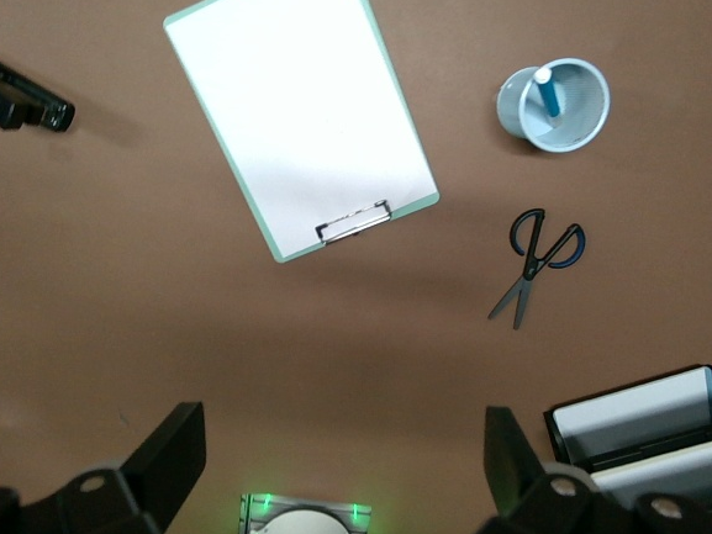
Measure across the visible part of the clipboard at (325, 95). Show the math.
Actual span ≈ 22.1 cm
Opposite edges: (218, 138), (392, 70)
Apparent span = sqrt((392 - 218)^2 + (138 - 70)^2) = 187 px
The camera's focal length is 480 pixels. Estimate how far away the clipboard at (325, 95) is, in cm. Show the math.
Depth = focal length * actual span / apparent span = 480 * 22.1 / 187 = 56.7 cm
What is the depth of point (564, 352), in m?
0.65
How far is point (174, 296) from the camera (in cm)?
62.1
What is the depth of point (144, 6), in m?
0.53
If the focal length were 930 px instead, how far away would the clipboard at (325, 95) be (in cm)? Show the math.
Depth = focal length * actual span / apparent span = 930 * 22.1 / 187 = 109.9 cm
